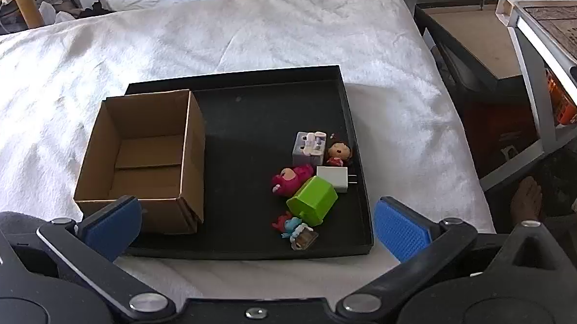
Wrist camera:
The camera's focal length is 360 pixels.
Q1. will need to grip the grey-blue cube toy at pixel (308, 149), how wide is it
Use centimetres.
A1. Width-wise, the grey-blue cube toy at pixel (308, 149) comes in at 4.6 cm.

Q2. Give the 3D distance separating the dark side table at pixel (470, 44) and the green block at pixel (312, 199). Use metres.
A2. The dark side table at pixel (470, 44) and the green block at pixel (312, 199) sit about 0.510 m from each other.

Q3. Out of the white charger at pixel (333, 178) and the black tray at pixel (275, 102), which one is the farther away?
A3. Of the pair the white charger at pixel (333, 178) and the black tray at pixel (275, 102), the one farther out is the black tray.

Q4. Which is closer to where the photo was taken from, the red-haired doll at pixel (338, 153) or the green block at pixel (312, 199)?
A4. Of the two, the red-haired doll at pixel (338, 153) and the green block at pixel (312, 199), the one nearest the camera is the green block.

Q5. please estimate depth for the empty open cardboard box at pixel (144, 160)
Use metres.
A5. The empty open cardboard box at pixel (144, 160) has a depth from the camera of 0.561 m.

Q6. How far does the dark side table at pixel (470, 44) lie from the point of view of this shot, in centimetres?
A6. Along the camera's viewing axis, the dark side table at pixel (470, 44) is 66.9 cm out.

